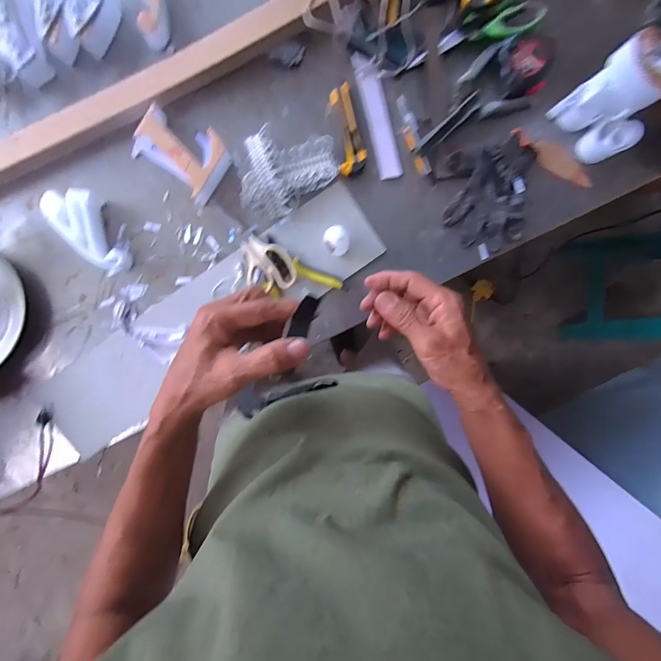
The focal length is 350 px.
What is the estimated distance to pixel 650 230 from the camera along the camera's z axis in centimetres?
123.9

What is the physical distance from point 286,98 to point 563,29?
52.2 centimetres

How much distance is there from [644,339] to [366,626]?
1515 millimetres

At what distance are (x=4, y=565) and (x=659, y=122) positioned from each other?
2.236 metres

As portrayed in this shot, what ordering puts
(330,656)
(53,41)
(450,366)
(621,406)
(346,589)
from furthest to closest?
1. (621,406)
2. (53,41)
3. (450,366)
4. (346,589)
5. (330,656)

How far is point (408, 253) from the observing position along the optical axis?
583 millimetres

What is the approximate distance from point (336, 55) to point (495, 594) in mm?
692

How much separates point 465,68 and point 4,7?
2.245 feet

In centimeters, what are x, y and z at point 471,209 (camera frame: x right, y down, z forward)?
(23.7, -20.5, 58.3)

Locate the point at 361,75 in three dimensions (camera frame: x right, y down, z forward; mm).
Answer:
(50, -413, 559)

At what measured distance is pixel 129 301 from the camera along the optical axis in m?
0.553

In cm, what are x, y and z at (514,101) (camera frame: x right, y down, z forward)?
(29.9, -37.1, 56.0)

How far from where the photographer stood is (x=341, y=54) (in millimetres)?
548

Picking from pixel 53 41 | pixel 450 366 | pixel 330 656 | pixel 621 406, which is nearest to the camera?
pixel 330 656

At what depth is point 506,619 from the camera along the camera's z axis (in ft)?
0.633

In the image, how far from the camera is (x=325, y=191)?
576 millimetres

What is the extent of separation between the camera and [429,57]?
555 millimetres

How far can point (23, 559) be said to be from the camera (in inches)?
51.37

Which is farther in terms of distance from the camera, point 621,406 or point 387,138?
point 621,406

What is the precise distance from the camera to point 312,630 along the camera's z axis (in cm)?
18.5

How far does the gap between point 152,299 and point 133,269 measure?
0.058m

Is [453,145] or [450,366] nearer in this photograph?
[450,366]

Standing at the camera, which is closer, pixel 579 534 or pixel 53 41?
pixel 579 534
